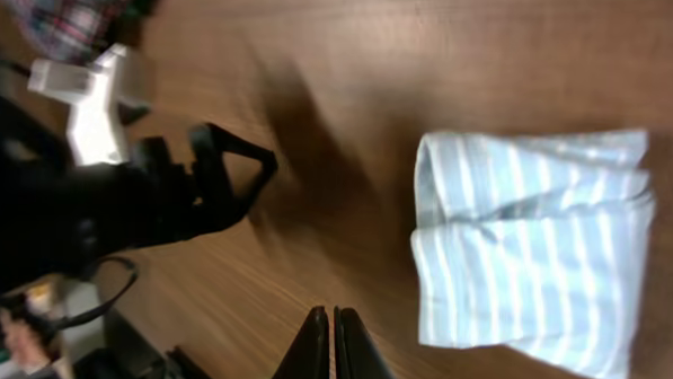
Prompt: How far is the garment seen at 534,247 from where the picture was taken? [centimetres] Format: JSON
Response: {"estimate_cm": 16.6}

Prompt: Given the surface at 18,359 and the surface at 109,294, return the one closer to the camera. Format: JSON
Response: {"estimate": "surface at 109,294"}

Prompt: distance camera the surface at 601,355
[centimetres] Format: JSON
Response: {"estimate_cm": 16.4}

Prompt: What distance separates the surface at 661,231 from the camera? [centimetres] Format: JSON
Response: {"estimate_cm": 16.2}

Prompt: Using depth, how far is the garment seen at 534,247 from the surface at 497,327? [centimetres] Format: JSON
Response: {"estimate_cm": 4.7}

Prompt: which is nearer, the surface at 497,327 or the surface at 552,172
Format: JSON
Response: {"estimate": "surface at 552,172"}

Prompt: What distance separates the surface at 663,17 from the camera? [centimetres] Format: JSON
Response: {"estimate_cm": 14.7}

